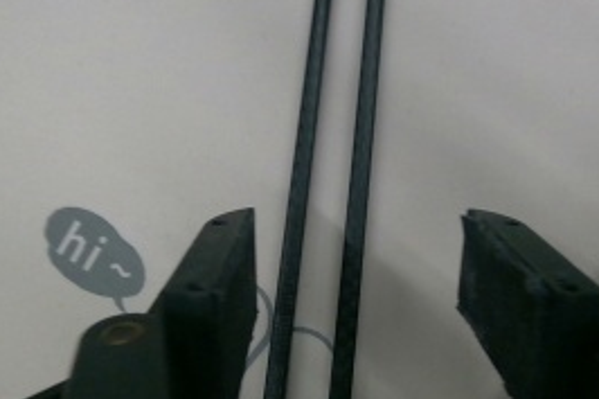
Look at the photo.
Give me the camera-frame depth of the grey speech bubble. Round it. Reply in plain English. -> Maybe 5 inches.
